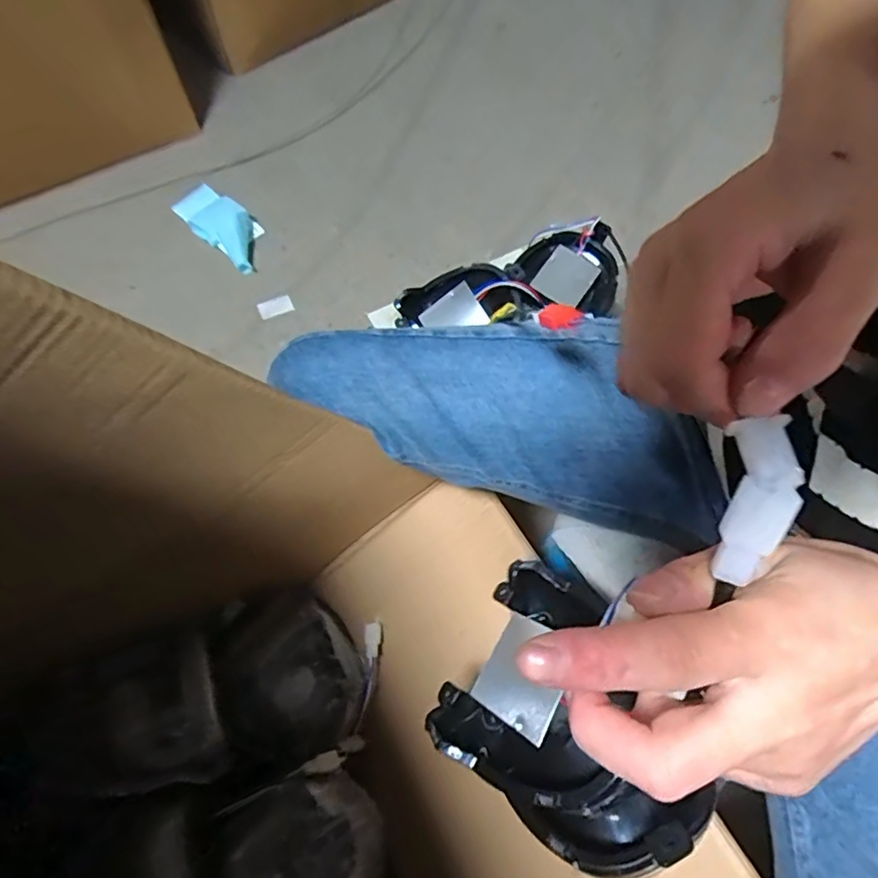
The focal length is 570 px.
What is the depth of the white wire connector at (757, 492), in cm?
15.1
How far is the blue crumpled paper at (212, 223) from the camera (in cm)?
105.1
